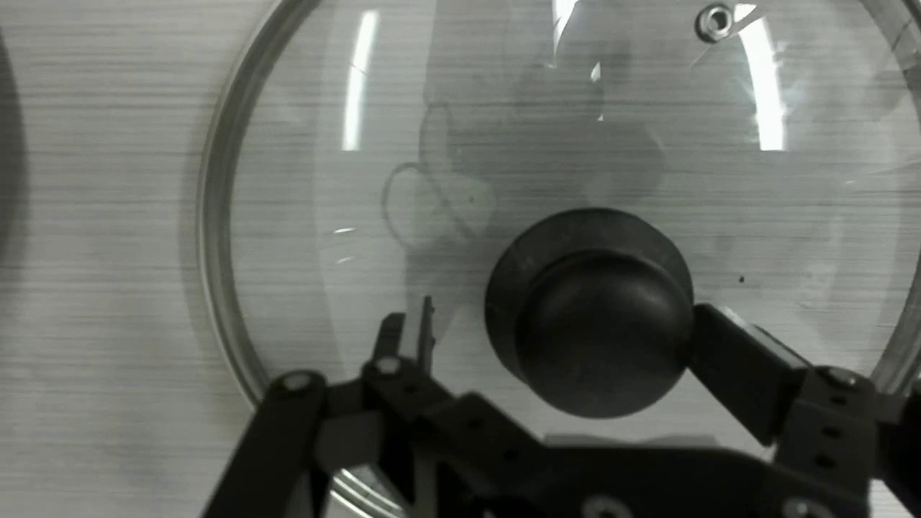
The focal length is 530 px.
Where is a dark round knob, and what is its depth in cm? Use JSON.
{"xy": [590, 293], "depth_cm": 14.4}
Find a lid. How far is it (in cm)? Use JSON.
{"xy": [433, 121], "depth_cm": 18.0}
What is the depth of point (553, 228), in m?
0.165
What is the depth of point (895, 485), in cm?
11.5
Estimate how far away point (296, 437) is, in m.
0.095
